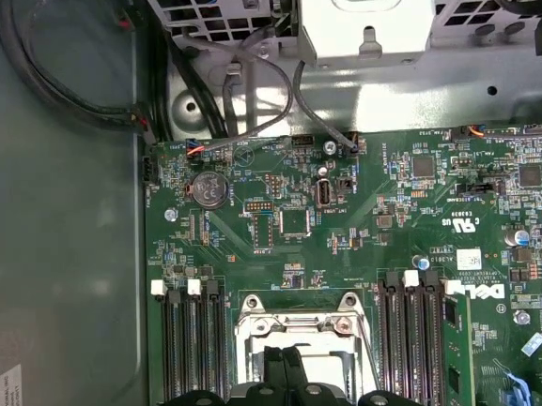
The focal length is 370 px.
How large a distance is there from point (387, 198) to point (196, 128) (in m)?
0.124

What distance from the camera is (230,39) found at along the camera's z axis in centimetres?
22.8

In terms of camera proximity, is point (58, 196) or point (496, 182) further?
point (496, 182)

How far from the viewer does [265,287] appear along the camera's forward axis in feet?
0.701

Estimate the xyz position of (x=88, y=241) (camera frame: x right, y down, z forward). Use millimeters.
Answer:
(-82, 17, 163)

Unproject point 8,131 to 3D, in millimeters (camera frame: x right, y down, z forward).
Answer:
(-85, -23, 117)

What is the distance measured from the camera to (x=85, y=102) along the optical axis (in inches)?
5.82

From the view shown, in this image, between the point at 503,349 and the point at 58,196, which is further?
the point at 503,349

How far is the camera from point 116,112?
0.169m

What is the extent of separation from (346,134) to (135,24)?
12.4cm

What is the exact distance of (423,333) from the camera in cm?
20.4

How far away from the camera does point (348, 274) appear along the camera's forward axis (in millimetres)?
212

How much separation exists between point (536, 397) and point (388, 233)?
10.7 cm

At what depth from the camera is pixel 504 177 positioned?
210 millimetres

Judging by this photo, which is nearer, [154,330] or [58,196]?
[58,196]

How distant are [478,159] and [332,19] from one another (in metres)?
0.128

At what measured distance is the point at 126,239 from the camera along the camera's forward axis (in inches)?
7.92
